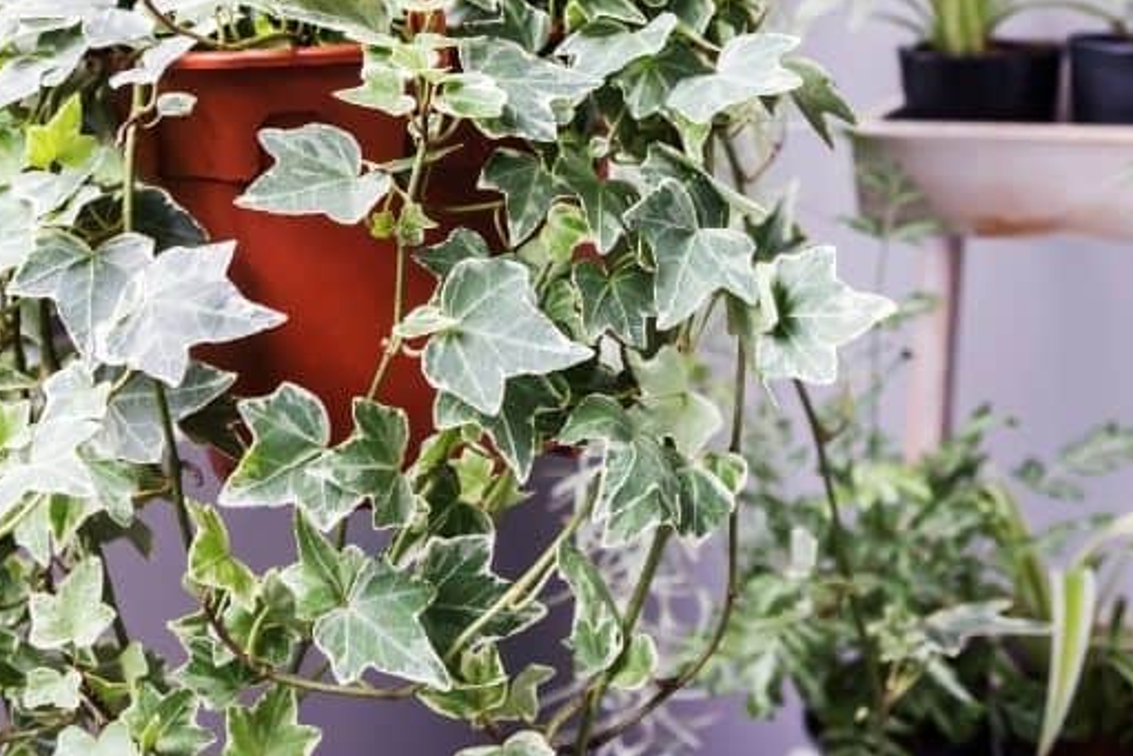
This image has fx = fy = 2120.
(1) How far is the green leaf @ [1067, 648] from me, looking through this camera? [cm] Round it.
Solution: Looks like 110 cm.
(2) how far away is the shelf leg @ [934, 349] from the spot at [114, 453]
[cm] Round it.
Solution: I get 71 cm.
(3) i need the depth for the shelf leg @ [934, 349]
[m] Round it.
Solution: About 1.32 m.
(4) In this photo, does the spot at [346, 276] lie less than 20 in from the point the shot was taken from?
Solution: no
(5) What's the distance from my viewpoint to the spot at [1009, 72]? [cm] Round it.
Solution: It's about 129 cm away.
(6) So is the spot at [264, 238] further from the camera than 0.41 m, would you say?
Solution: yes
